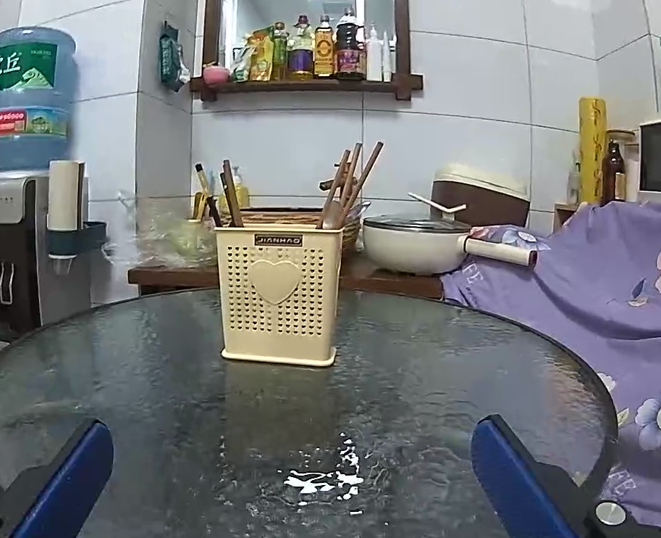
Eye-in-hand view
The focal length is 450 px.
[INFO] point (545,478) depth (from camera): 0.085 meters
[INFO] point (545,478) distance from point (618,386): 0.766 meters
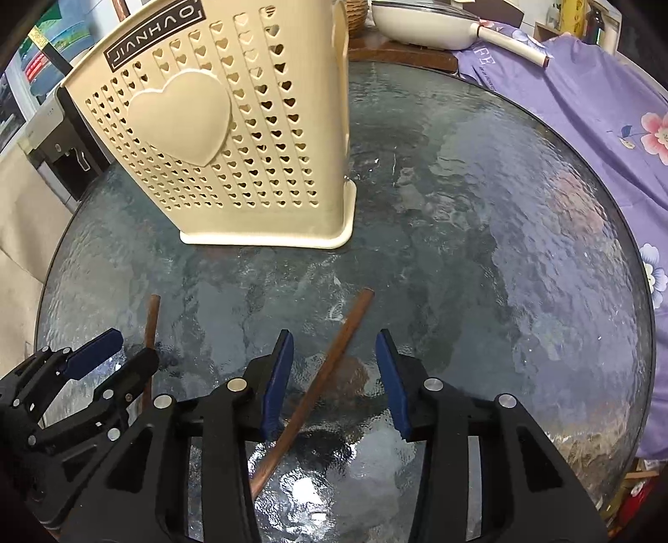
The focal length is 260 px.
[INFO] point (252,82) depth (from camera): 0.068 meters
[INFO] point (132,147) distance from point (245,363): 0.134 meters
